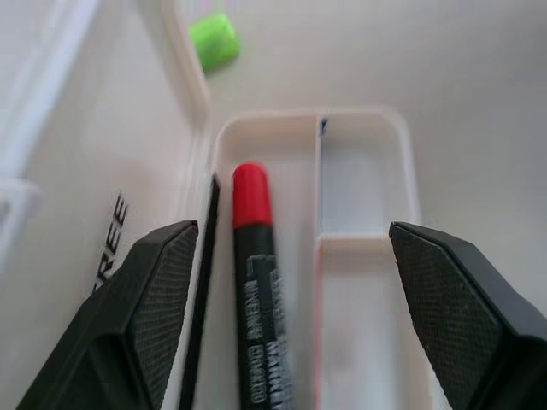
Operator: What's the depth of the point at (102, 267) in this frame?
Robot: 9.9cm
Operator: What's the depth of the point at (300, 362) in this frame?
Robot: 12.5cm
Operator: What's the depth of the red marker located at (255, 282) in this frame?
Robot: 12.9cm
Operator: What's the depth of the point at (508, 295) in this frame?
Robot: 6.1cm
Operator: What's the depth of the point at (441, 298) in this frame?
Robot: 7.3cm
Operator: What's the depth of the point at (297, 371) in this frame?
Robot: 12.4cm
